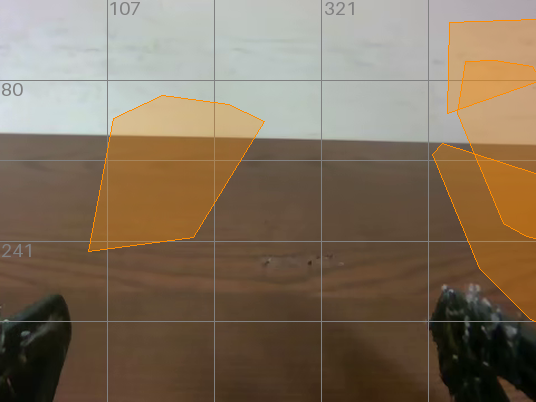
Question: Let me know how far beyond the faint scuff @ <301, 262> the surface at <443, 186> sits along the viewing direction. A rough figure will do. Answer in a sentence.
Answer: The front-to-back separation from the faint scuff @ <301, 262> back to the surface at <443, 186> is 15 cm.

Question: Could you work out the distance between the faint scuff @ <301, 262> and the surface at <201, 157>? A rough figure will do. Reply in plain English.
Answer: Straight-line distance, the faint scuff @ <301, 262> to the surface at <201, 157>: 26 cm.

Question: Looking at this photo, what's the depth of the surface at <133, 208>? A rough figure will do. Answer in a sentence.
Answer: The range from the camera to the surface at <133, 208> is 42 cm.

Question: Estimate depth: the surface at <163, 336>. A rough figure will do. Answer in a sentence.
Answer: Judging by eye, the surface at <163, 336> is 28 cm from the camera.

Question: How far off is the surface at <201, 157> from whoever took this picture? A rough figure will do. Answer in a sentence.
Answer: Seen from the camera, the surface at <201, 157> lies at a depth of 55 cm.

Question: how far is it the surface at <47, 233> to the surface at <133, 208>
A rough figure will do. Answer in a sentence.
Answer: Going straight from the surface at <47, 233> to the surface at <133, 208> covers 10 cm.

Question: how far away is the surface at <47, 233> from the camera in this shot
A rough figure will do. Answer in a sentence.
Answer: Looking through the camera, the surface at <47, 233> is about 38 cm away.

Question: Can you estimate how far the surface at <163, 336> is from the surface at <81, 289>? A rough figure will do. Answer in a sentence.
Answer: The straight-line distance between the surface at <81, 289> and the surface at <163, 336> is 10 cm.

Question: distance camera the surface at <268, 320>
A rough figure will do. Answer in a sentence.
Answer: Looking through the camera, the surface at <268, 320> is about 30 cm away.

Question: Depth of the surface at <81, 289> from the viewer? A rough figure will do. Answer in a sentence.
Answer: The z-distance from the camera to the surface at <81, 289> is 31 cm.

